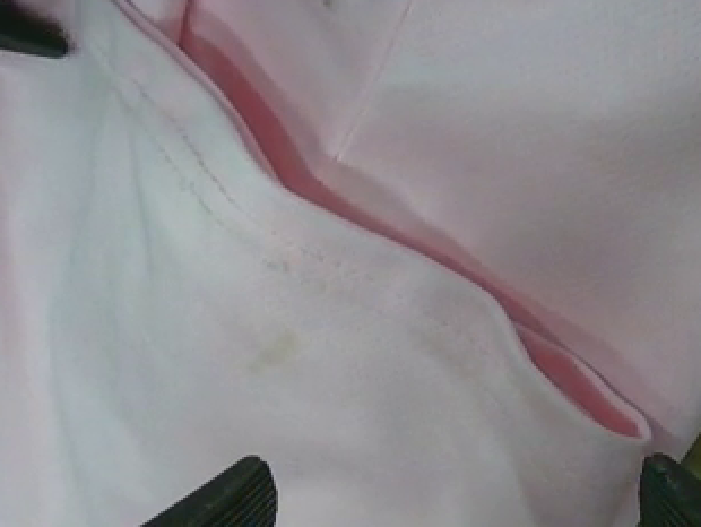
Find the depth of the point at 532,270. A rough figure will do. Reply in plain English. It's 17cm away.
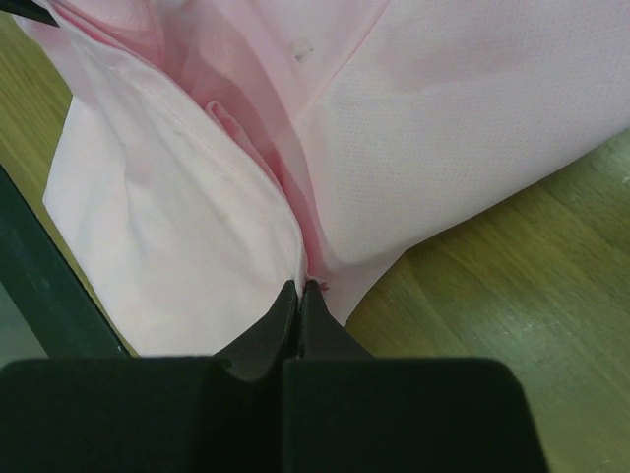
Find the depth of the point at 242,341. A rough figure will do. Reply in plain English. It's 9cm away.
